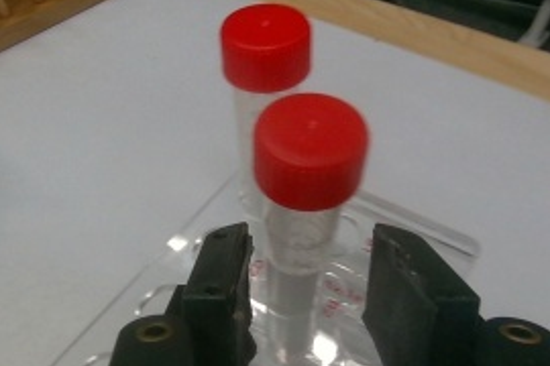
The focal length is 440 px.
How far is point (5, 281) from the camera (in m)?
0.208
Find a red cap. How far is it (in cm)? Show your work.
Position in the image: (265, 35)
Opposite edges: (223, 48), (308, 48)
Size in the image = 308 - 223 = 85 px
Actual size ≈ 1.9 cm
Distance = focal length × actual size / size in the image = 440 × 1.9 / 85 = 9.8 cm
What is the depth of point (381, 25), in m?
0.378
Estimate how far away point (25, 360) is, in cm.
18.4
